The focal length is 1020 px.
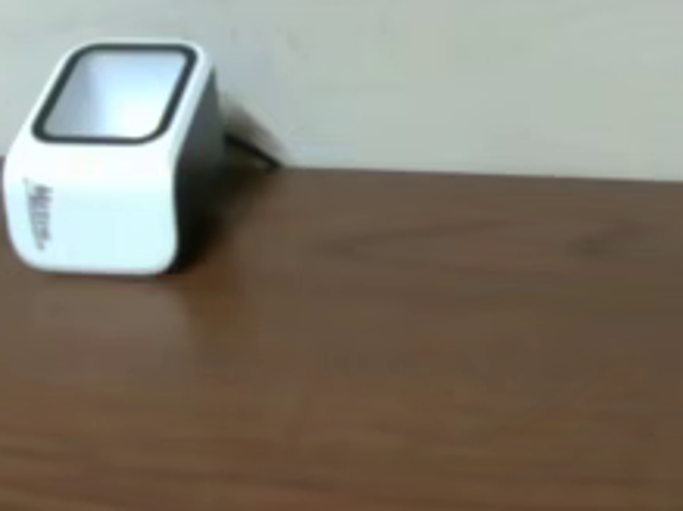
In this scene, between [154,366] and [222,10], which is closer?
[154,366]

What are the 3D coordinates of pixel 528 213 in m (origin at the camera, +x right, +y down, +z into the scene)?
(0.102, -0.022, 0.545)

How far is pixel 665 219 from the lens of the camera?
1.742 feet

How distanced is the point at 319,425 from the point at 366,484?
4.0cm

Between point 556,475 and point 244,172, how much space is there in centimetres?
32.4

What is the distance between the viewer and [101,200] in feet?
1.598

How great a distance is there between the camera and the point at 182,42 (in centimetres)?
60.0

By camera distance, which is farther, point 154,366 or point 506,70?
point 506,70

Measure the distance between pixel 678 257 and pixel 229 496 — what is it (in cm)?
26.1

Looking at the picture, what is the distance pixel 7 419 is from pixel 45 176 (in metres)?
0.129

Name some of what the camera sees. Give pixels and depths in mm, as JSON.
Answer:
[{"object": "scanner", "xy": [113, 157], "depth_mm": 485}]

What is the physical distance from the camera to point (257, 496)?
0.356 m

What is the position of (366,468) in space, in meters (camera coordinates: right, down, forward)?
(0.010, 0.078, 0.365)

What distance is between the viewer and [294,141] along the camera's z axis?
613mm

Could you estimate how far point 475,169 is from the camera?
59.7 centimetres

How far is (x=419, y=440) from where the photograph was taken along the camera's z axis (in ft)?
1.240

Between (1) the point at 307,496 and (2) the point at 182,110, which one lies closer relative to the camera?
(1) the point at 307,496

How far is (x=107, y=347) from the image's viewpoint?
0.452 m
